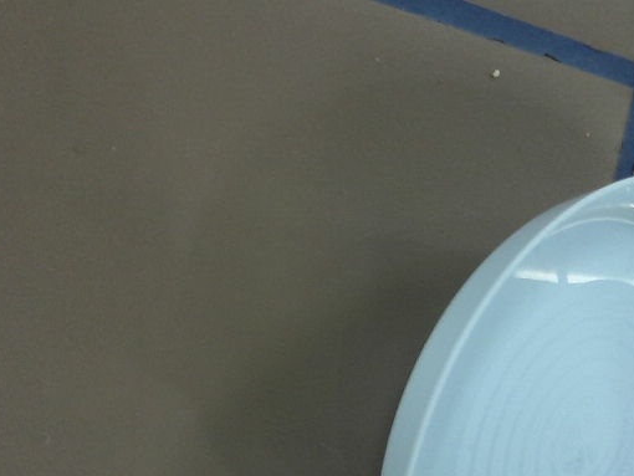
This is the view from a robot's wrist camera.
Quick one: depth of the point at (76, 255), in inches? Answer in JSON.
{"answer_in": 6.9}
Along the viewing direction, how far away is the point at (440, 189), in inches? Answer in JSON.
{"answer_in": 8.2}
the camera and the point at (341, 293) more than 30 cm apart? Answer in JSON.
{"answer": false}
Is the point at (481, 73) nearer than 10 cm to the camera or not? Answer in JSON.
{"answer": false}
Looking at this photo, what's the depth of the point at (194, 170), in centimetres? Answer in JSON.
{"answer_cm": 18.1}
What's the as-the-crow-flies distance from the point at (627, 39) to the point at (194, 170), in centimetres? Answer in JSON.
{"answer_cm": 17.3}
